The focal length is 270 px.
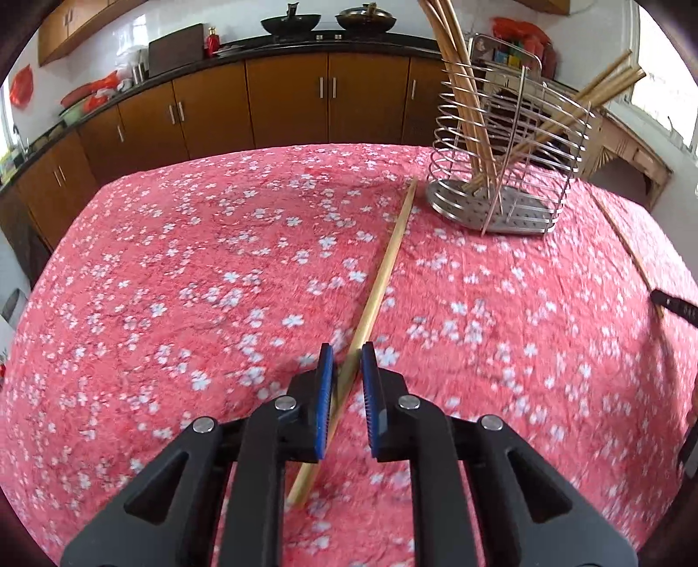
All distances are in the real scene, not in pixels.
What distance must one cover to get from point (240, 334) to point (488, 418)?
4.75 inches

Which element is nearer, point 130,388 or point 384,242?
point 130,388

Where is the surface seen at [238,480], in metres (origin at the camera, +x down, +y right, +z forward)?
(0.045, -0.025, 0.045)

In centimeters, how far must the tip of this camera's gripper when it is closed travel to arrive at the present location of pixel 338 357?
0.6

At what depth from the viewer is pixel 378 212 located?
0.662ft

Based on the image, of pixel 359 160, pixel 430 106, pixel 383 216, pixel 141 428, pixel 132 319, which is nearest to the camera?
pixel 141 428

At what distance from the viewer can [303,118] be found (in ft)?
3.533

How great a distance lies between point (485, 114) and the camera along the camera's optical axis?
141 mm

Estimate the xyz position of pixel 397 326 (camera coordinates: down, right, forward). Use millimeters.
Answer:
(22, 26, 140)

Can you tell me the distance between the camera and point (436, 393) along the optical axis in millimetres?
116

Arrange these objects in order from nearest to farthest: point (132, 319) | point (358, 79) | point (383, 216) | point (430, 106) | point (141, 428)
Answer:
point (141, 428) → point (132, 319) → point (383, 216) → point (358, 79) → point (430, 106)

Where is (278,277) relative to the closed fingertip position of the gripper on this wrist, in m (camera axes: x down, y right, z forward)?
(-0.038, -0.042, 0.027)

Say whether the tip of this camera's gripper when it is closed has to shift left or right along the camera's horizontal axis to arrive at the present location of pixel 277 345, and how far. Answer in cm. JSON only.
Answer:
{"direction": "left", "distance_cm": 3.6}

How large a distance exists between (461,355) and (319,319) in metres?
0.078

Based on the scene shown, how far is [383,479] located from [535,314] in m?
0.136

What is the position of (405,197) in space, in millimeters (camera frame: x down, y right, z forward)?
(-73, 48, 218)

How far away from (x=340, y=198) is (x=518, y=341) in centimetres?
16.8

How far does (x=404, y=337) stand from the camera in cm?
13.5

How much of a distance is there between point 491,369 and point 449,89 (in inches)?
54.23

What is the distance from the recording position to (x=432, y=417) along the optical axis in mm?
70

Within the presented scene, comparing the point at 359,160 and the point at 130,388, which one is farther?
the point at 359,160

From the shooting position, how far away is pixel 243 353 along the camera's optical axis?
0.126 meters

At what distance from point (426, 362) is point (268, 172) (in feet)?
0.725

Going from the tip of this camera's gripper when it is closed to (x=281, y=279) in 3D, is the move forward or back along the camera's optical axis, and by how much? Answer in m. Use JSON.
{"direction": "forward", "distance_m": 0.026}

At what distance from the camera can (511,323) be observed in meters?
0.141

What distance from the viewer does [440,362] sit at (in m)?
0.127
